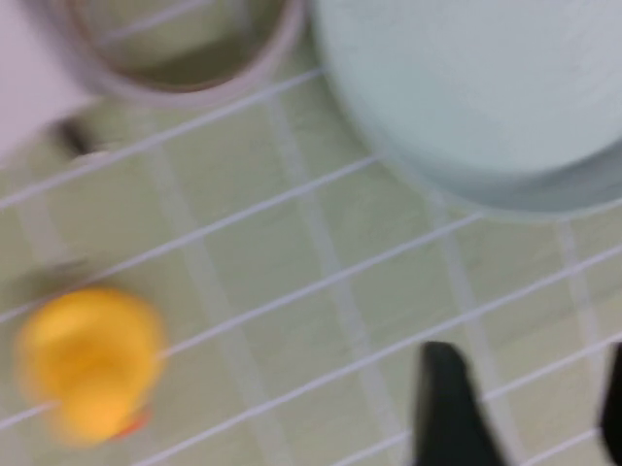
* **the surface at (544, 284) camera distance:** 9.9in.
* **line length the surface at (427, 70) to the surface at (302, 160):** 2.3in.
* **the surface at (427, 82) → the surface at (243, 254) length:** 3.9in.
* **true distance the surface at (86, 411) to the surface at (499, 88):** 7.7in.
* **the surface at (499, 88) depth (from camera):** 9.2in.
* **the surface at (86, 411) camera range:** 8.0in.
